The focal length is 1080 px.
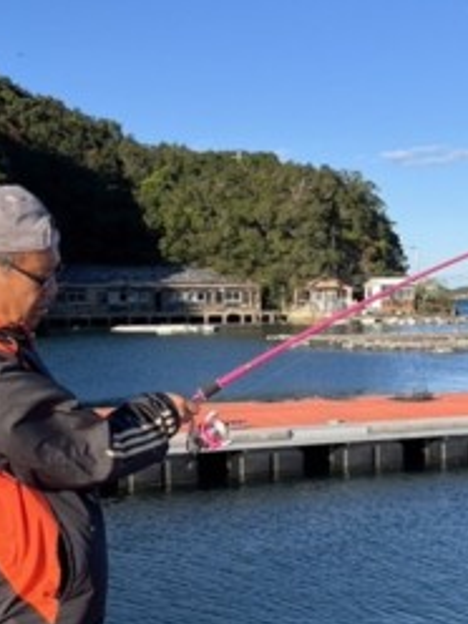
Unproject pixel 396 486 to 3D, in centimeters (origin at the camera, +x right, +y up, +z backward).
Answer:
(260, -280, -1693)

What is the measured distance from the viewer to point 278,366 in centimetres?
4643

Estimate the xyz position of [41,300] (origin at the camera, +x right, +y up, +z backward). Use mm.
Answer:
(-499, 23, -2894)

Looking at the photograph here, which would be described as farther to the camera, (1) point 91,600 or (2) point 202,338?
(2) point 202,338

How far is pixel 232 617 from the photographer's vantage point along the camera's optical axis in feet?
32.9

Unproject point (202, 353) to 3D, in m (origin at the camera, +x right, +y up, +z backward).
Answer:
(-1.62, -2.25, -57.16)

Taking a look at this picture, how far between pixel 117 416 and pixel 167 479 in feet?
47.3

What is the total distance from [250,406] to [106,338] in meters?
49.8

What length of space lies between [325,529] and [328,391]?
71.4 ft

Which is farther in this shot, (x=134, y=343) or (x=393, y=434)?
(x=134, y=343)

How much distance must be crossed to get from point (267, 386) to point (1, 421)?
116ft

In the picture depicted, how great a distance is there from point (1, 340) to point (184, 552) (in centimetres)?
1041

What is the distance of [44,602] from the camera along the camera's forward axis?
108 inches

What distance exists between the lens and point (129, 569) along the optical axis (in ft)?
39.2

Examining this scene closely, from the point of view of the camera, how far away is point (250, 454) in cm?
1741

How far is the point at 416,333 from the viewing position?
72955 mm

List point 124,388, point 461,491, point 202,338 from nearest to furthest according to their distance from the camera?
point 461,491, point 124,388, point 202,338

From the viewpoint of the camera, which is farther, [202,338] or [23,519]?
[202,338]

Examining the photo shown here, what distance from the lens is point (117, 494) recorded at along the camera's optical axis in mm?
16350

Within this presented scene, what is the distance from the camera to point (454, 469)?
18.4 meters

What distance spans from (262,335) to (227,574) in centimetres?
6349

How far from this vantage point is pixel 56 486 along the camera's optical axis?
2617mm

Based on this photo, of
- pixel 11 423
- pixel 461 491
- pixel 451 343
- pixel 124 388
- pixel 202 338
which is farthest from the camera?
pixel 202 338
